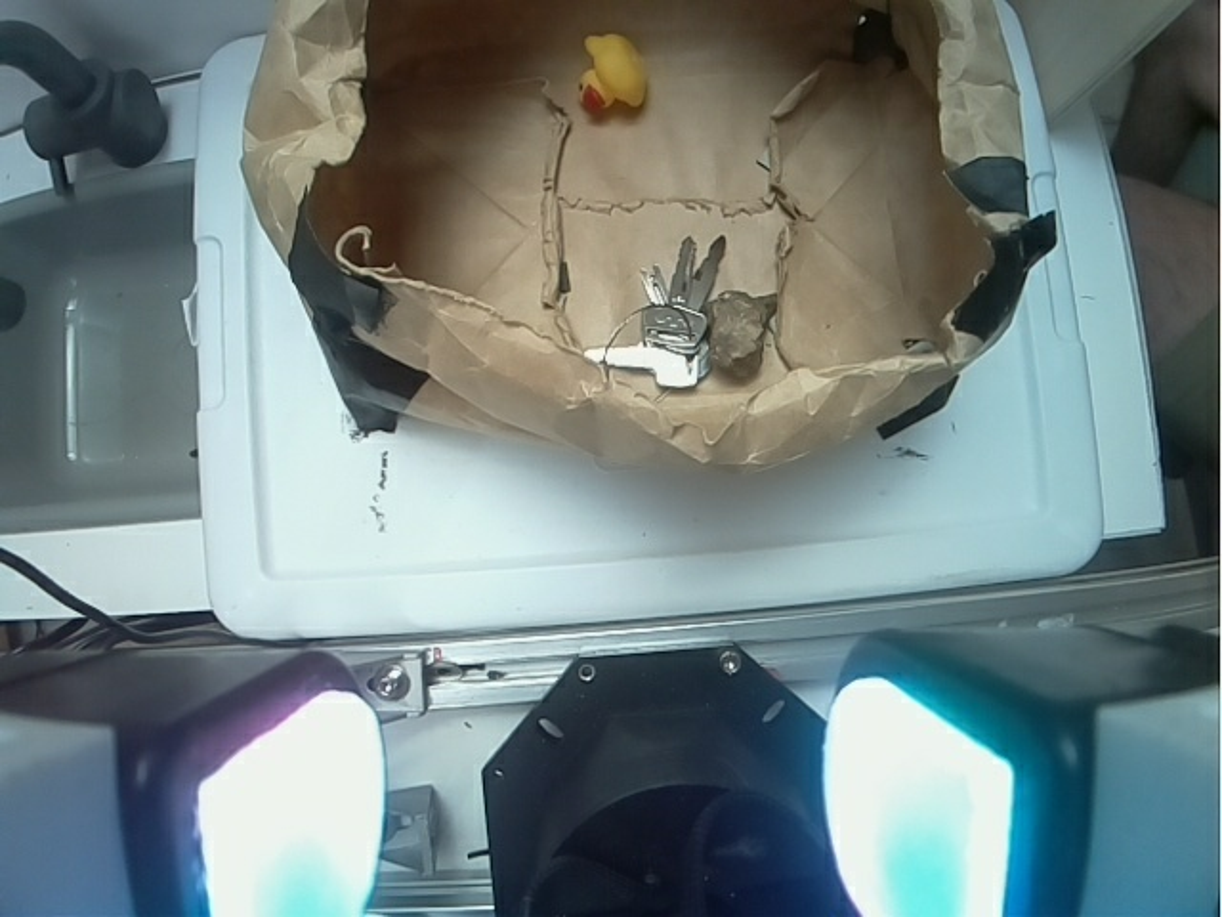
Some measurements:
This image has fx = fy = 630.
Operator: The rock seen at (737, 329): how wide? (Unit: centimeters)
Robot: 2.2 cm
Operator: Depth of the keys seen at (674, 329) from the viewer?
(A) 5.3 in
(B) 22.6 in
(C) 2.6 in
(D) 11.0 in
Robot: (D) 11.0 in
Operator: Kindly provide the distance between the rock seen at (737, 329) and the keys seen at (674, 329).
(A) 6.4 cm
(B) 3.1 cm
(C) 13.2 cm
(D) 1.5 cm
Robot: (B) 3.1 cm
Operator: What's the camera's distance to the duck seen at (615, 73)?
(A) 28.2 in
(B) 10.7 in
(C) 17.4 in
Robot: (B) 10.7 in
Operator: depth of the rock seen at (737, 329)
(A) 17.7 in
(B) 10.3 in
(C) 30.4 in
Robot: (B) 10.3 in
